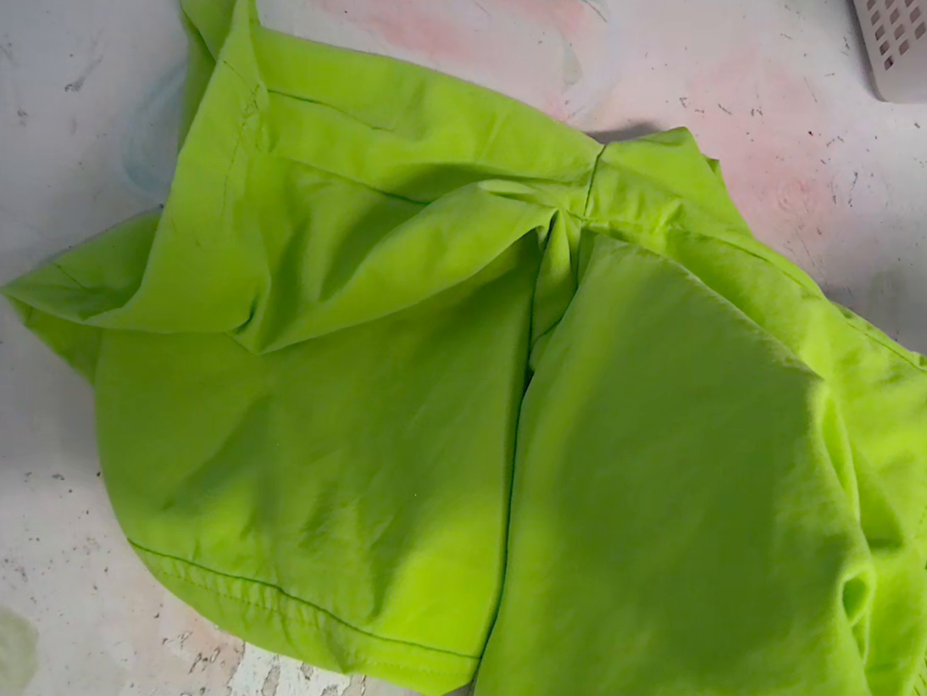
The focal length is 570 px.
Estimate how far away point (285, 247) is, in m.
0.251
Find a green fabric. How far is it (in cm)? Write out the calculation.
Location: (474, 386)
Edge pixels: (348, 671), (702, 156)
Span in the image = sqrt((702 - 348)**2 + (671 - 156)**2) = 625 px
Physical span ~ 29.3 cm
Distance = focal length * physical span / span in the image = 570 * 29.3 / 625 = 26.7 cm
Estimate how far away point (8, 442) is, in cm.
22.1
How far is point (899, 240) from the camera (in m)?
0.405
